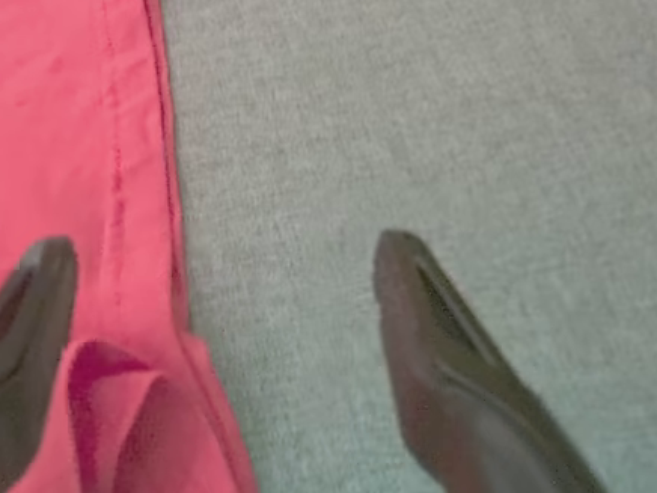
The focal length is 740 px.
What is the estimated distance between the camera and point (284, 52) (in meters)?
0.210

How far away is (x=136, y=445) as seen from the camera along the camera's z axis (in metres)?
0.146

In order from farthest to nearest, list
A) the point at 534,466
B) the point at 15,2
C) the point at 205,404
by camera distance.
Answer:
the point at 15,2 → the point at 205,404 → the point at 534,466

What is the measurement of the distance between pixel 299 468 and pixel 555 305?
2.57 inches

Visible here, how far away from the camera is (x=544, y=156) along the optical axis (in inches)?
7.43

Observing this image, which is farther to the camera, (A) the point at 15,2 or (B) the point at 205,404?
(A) the point at 15,2

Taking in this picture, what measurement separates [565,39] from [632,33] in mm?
17

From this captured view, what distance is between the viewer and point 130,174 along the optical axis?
7.28 inches

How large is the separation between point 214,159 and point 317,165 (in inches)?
1.06

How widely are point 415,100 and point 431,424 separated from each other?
0.416 feet

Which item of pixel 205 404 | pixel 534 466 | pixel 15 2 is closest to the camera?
pixel 534 466

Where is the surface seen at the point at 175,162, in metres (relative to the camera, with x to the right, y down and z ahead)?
(-0.040, -0.022, 0.190)

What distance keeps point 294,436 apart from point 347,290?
1.38 inches

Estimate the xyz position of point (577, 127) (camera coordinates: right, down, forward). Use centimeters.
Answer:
(6.1, -3.0, 19.3)

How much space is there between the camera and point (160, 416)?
0.149m

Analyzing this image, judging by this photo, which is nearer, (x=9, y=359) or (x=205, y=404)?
(x=9, y=359)

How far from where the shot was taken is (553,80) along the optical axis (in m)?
0.200

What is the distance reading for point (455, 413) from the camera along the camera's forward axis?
8.2cm

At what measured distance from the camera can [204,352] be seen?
0.536ft

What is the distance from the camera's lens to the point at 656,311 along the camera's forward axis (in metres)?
0.169

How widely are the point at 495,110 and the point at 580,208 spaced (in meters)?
0.033

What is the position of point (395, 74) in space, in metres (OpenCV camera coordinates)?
(0.018, -0.047, 0.204)
